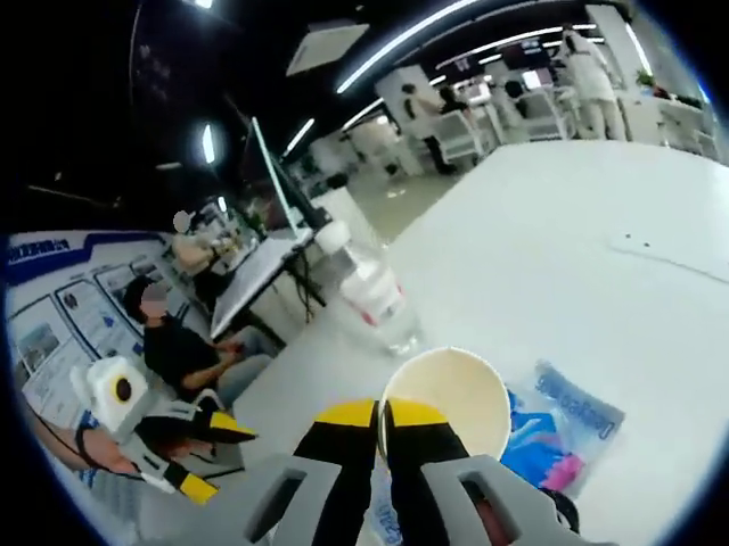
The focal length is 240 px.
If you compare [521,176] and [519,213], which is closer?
[519,213]

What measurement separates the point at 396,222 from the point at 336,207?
1051 mm

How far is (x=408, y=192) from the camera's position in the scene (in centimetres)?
330.8

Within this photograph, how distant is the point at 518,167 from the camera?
53.3 centimetres

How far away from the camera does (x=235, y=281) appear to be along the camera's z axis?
1.733 ft

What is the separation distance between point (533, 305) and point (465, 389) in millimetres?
192

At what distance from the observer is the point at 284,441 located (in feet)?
0.869

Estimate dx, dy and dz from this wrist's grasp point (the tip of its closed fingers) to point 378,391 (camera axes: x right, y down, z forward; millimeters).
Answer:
(-8, 74, 139)

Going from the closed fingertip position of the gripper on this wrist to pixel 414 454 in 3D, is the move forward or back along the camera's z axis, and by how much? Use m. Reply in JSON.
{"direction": "back", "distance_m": 0.069}

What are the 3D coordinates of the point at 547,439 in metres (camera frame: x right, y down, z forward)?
(0.119, 0.109, 0.108)

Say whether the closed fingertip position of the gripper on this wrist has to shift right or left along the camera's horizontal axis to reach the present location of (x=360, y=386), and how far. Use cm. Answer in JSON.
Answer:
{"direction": "left", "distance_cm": 3.1}

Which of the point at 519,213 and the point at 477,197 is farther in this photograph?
the point at 477,197

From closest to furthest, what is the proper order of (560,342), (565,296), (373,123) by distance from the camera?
1. (560,342)
2. (565,296)
3. (373,123)

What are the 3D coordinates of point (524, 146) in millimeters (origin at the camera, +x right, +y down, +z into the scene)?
(541, -501, 650)

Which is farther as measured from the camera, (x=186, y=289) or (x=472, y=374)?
(x=186, y=289)

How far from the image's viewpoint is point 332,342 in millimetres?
387

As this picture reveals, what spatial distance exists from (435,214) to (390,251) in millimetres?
153

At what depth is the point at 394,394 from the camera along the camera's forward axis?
10.7cm

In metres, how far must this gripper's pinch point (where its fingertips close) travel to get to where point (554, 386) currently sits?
0.140

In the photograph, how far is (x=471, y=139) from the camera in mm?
2117

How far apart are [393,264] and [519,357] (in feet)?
1.036

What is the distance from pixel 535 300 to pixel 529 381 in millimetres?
104

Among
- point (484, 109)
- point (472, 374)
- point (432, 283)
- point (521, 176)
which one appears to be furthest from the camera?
point (484, 109)

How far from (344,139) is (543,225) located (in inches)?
179.23

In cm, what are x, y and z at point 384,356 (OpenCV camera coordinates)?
(1.1, 9.7, 30.8)

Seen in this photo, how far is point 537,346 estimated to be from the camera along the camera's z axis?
0.201 m

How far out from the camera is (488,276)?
1.033 ft
